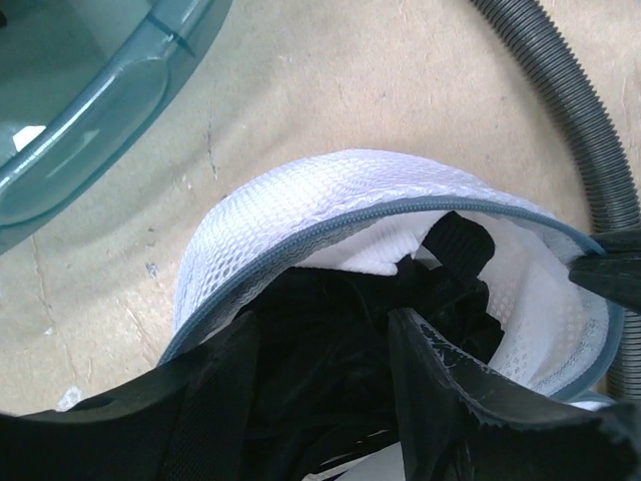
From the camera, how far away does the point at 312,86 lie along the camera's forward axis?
24.2 cm

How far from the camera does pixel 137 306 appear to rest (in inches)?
9.61

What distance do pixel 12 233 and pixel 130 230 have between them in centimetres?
7.5

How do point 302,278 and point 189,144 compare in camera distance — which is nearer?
point 302,278

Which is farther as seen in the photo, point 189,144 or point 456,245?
point 189,144

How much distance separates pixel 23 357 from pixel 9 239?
10.7 cm

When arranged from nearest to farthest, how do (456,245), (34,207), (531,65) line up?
(456,245) < (34,207) < (531,65)

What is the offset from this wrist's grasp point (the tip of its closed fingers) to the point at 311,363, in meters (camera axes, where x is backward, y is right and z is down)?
(-0.006, -0.006, 0.017)

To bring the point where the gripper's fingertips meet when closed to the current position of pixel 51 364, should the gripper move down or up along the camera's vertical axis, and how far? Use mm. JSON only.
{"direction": "down", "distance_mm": 41}

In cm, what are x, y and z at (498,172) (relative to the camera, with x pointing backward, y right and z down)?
(-24.7, 10.5, -4.0)

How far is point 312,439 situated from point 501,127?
0.647 feet

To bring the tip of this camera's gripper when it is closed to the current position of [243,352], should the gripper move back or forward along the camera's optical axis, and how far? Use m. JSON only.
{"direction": "back", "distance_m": 0.029}

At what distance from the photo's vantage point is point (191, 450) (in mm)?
83

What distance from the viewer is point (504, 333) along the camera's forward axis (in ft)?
0.555

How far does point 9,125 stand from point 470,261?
0.800 feet

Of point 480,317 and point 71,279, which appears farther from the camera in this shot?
point 71,279

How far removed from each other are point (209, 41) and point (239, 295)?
4.30 inches

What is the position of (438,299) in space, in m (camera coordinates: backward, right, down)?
(-0.154, 0.043, 0.021)

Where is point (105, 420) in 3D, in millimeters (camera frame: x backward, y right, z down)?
(-61, -30, 25)

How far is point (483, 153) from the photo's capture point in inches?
9.70

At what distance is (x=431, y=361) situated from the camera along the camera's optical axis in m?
0.096

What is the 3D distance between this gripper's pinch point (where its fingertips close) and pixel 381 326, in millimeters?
21

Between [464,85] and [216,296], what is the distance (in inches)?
7.86

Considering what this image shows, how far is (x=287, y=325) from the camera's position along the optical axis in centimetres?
15.3

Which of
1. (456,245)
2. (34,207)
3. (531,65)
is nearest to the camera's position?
(456,245)

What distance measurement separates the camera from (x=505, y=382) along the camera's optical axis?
8.5 centimetres

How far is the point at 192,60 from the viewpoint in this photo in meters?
0.171
